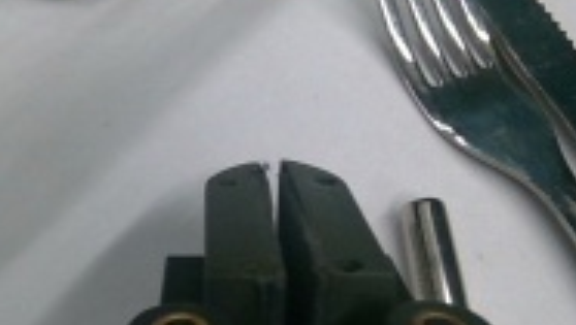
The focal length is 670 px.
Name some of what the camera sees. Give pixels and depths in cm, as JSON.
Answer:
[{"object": "metal straws", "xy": [432, 246], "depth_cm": 11.7}, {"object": "fork", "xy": [466, 66], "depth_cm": 14.0}]

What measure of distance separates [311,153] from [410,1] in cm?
4.1

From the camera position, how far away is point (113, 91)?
0.404 feet

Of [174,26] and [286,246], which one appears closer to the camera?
[286,246]

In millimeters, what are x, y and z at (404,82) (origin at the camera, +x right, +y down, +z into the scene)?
(23, -16, 138)

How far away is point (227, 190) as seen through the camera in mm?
92

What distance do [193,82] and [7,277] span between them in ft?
0.16

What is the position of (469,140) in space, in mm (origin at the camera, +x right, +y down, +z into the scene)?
(34, -4, 132)

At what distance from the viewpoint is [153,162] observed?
0.389ft

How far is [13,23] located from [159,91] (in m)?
0.03

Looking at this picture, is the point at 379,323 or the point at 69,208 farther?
the point at 69,208

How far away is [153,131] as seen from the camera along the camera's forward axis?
0.12 meters

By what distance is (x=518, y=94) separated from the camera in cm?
13.9

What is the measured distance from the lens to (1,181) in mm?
110

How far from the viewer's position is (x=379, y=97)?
13.6 cm

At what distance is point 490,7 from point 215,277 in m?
0.10

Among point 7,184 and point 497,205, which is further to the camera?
point 497,205

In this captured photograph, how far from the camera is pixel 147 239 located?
0.11m
